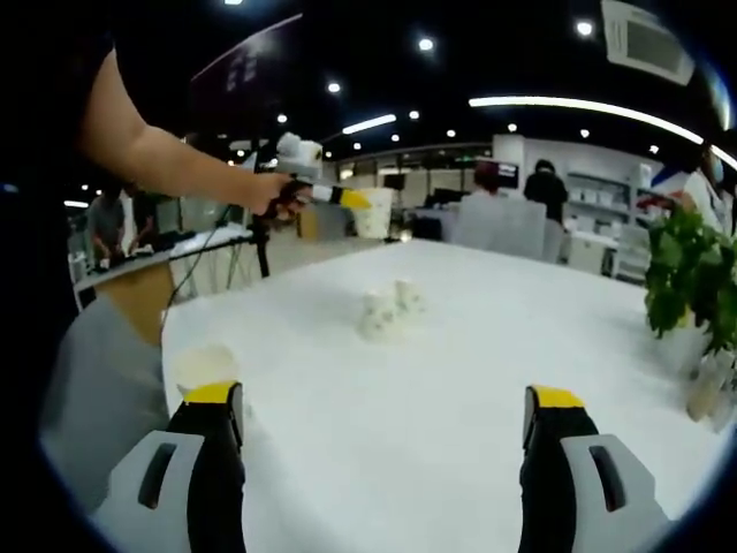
Operator: Can you tell if the point at 275,183 is closer to the camera than the table @ 461,380? Answer yes or no.
Robot: no
Operator: Depth ordering question: the point at 209,338 in front of the point at 492,297 relative to the camera? Answer yes or no.
Robot: yes
Operator: Please tell me whether the point at 351,280 or the point at 313,151 is farther from the camera. Use a full sentence.
Robot: Of the point at 351,280 and the point at 313,151, the more distant from the viewpoint is the point at 351,280.
Operator: If I'm looking through this camera, how far away is the point at 534,230? Use a full sentence.
Robot: Measured from the camera, the point at 534,230 is 35.8 in away.
